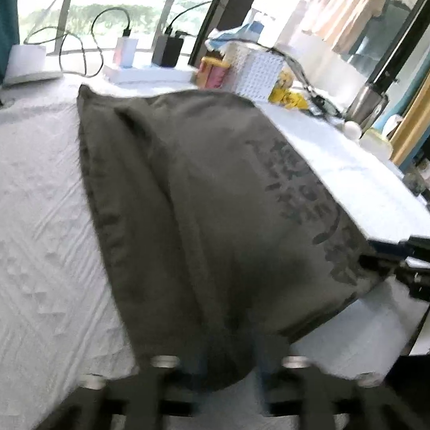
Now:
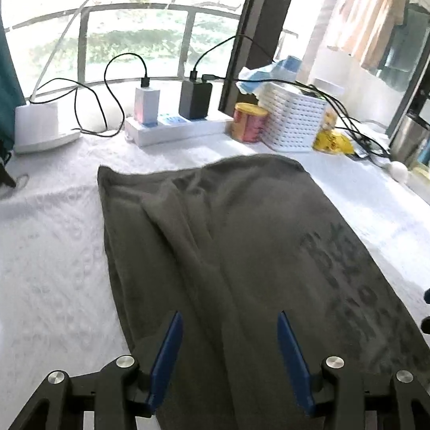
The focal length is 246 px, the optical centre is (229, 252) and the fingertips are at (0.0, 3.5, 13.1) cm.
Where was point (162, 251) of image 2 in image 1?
[127, 135]
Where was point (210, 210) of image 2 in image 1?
[170, 115]
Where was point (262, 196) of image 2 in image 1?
[217, 115]
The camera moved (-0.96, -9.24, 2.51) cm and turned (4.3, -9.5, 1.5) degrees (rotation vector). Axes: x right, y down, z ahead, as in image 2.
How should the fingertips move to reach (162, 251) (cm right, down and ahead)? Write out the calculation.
In image 1: (127, 135)
Lens distortion: too large to triangulate
Estimated depth ≈ 20.0 cm
Right of the camera ≈ -5.6 cm
Down from the camera ≈ -0.1 cm
From the fingertips = (right, down, depth) - fingertips = (-5.6, -0.1, 20.0) - (0.0, 3.5, 13.1) = (-5.6, -3.6, 6.9) cm
Would the fingertips close on that exact spot? no
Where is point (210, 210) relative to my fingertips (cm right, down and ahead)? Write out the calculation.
In image 1: (170, 115)
Lens distortion: too large to triangulate
Estimated depth ≈ 24.3 cm
Right of the camera = (x - centre x) * depth / focal length = (210 - 229) * 24.3 / 246 = -1.9 cm
Down from the camera = (y - centre y) * depth / focal length = (210 - 252) * 24.3 / 246 = -4.1 cm
From the fingertips = (right, down, depth) - fingertips = (-1.9, -4.1, 24.3) - (0.0, 3.5, 13.1) = (-1.9, -7.6, 11.2) cm
Would the fingertips close on that exact spot? no
